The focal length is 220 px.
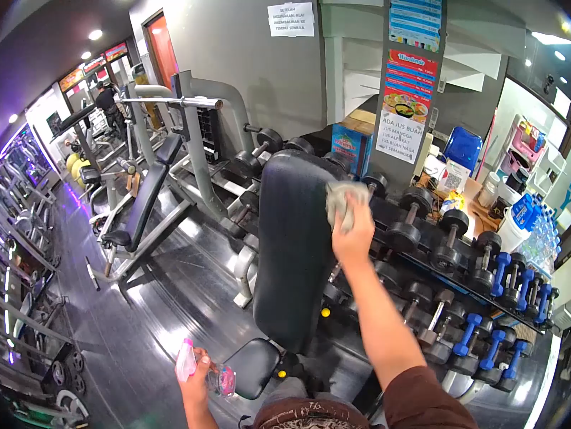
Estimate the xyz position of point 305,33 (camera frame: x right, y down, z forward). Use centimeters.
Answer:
(11.0, -101.7, 92.5)

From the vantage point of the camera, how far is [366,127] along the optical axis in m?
1.347

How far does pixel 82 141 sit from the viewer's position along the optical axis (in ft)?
7.273

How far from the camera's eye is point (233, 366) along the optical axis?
87.5cm

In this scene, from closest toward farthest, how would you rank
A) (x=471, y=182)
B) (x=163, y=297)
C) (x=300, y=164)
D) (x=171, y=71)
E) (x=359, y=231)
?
(x=359, y=231) → (x=300, y=164) → (x=471, y=182) → (x=163, y=297) → (x=171, y=71)

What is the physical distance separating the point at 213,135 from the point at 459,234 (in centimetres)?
220.5

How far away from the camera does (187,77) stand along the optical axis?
1098mm

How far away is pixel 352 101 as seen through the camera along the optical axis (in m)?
1.368

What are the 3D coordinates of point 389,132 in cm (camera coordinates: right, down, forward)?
(50.1, -39.7, 92.4)

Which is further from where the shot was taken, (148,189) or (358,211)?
(148,189)

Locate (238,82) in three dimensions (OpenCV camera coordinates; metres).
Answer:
(-0.401, -1.121, 1.602)

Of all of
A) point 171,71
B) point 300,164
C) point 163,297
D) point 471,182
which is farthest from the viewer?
point 171,71

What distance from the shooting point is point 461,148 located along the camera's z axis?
1654 millimetres

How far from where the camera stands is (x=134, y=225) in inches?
66.70

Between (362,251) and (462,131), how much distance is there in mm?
2247

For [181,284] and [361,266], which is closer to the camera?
[361,266]

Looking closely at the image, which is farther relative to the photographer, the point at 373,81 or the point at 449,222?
the point at 373,81

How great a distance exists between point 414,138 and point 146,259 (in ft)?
8.015

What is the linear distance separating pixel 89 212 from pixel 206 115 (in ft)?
9.461

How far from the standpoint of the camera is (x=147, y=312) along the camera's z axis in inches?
60.62

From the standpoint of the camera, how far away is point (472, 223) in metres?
0.905

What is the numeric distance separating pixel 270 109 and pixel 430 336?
69.42 inches

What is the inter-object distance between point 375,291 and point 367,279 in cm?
2.8
